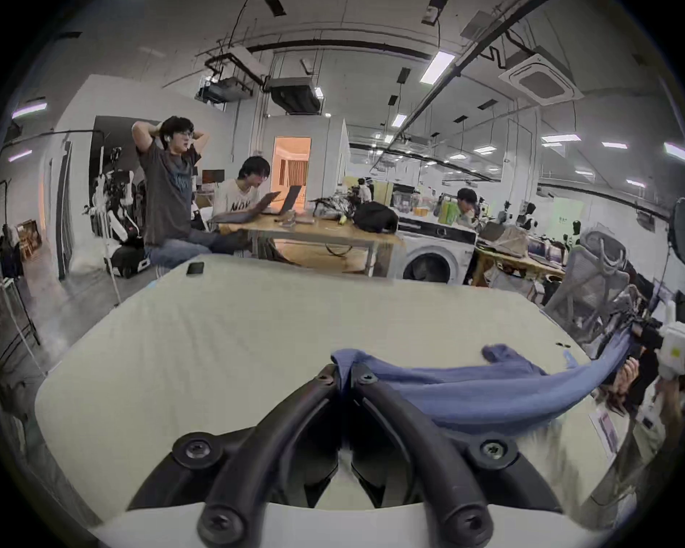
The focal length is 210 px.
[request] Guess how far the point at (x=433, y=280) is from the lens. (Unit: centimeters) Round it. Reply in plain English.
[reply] Around 137 cm.
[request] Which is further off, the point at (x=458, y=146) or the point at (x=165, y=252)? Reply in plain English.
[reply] That would be the point at (x=458, y=146).
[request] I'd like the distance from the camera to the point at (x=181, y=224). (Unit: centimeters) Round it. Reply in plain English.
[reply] Depth: 103 cm.
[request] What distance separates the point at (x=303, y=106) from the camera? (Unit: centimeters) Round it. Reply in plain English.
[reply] I'd estimate 416 cm.
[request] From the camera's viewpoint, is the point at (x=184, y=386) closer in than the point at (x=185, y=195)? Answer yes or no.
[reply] yes
